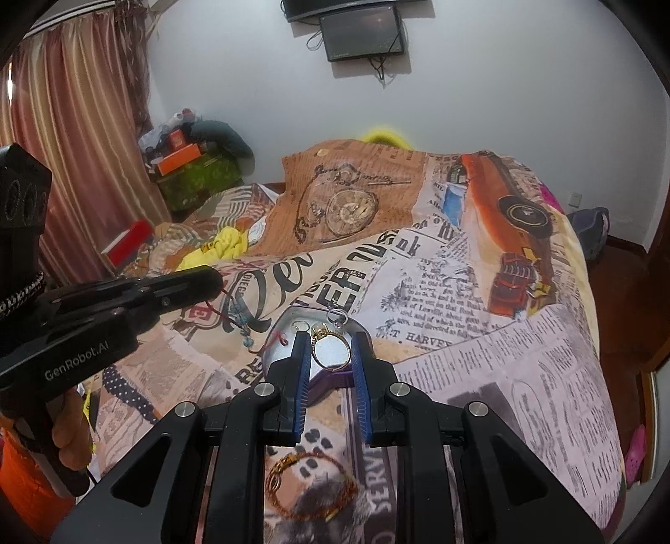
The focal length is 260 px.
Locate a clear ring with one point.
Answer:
(337,317)

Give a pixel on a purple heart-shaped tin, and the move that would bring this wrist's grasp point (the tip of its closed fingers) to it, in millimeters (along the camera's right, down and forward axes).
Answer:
(335,379), offset (7, 53, 85)

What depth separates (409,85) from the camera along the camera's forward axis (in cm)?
100.7

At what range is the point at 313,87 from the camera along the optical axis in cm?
117.4

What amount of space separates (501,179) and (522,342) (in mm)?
528

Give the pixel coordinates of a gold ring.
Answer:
(331, 356)

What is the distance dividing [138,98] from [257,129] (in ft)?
3.793

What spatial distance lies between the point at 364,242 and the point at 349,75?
1.198 m

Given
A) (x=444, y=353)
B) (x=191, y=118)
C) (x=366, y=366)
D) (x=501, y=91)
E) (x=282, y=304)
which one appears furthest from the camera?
(x=191, y=118)

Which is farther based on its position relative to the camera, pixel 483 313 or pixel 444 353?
pixel 483 313

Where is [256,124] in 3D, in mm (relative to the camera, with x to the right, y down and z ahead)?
(-454, -993, 1444)

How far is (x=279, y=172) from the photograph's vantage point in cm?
165.7

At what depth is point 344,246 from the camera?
1.364ft

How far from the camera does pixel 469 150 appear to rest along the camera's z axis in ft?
3.655

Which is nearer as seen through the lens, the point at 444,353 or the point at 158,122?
the point at 444,353

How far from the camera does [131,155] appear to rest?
130.3 cm

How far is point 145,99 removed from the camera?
1.353 metres

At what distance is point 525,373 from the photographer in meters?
0.181

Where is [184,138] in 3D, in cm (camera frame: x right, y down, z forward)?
(-86.6, -84.8, 124.9)

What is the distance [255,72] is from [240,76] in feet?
0.397
